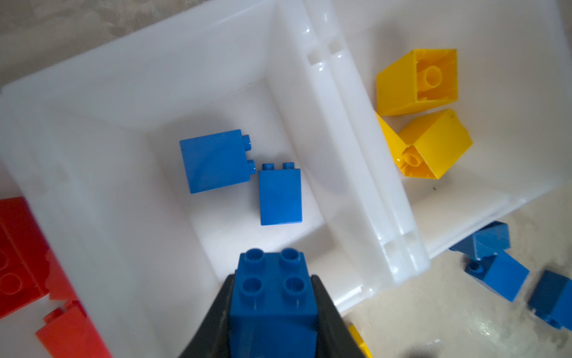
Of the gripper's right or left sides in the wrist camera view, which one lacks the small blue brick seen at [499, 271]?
Left.
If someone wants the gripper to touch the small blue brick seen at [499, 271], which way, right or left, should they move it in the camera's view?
Right.
